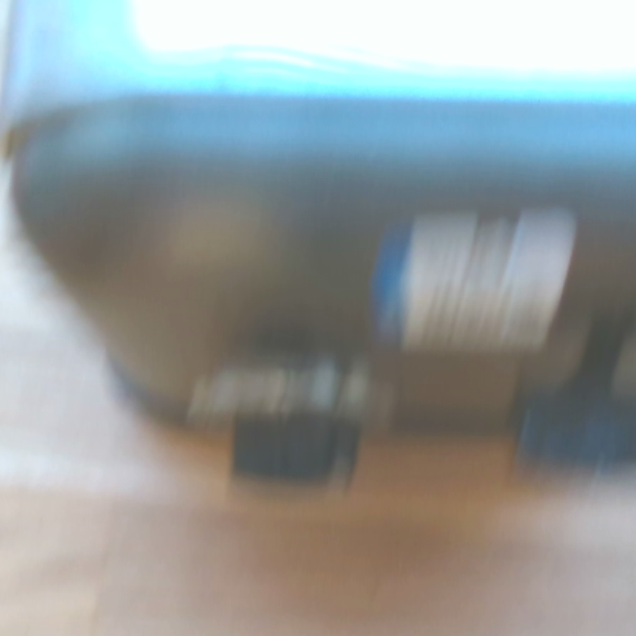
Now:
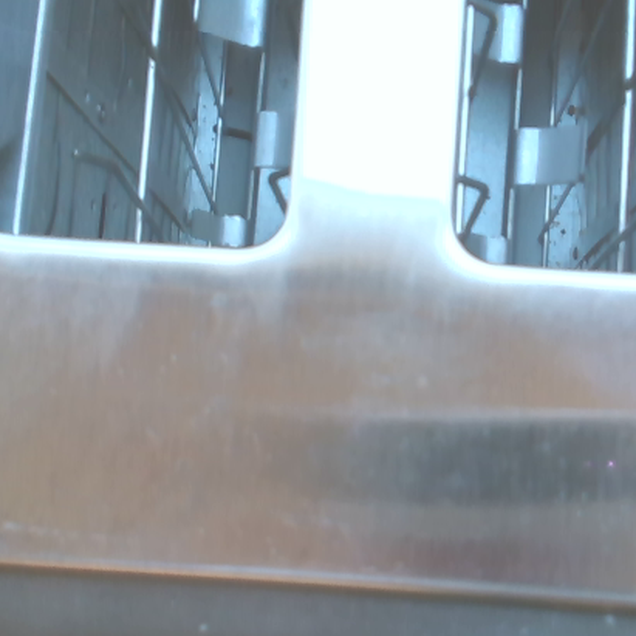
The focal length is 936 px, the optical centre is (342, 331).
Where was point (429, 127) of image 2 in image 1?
out of view
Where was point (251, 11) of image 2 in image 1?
out of view
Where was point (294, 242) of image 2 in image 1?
out of view
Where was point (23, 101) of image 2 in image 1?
out of view
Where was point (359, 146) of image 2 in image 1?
out of view
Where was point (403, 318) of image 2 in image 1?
out of view
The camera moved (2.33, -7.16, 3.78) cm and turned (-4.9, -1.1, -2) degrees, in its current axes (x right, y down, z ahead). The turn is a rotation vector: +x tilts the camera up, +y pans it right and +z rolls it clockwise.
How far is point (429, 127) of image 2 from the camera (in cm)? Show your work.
Same point in image 1: out of view, so can't triangulate
Depth ≈ 10.7 cm
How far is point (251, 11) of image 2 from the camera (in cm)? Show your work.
Same point in image 1: out of view, so can't triangulate
Depth ≈ 19.8 cm
